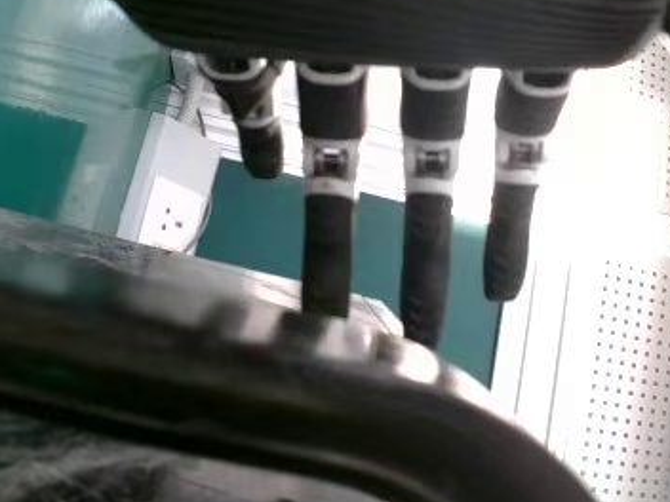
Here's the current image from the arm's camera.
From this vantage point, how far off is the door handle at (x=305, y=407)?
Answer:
44 mm
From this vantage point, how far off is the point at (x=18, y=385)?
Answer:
43 mm
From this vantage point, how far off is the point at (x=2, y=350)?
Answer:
42 mm
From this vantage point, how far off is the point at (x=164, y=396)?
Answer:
44 mm
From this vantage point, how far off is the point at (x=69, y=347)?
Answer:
43 mm
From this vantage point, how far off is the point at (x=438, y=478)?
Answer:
46 mm
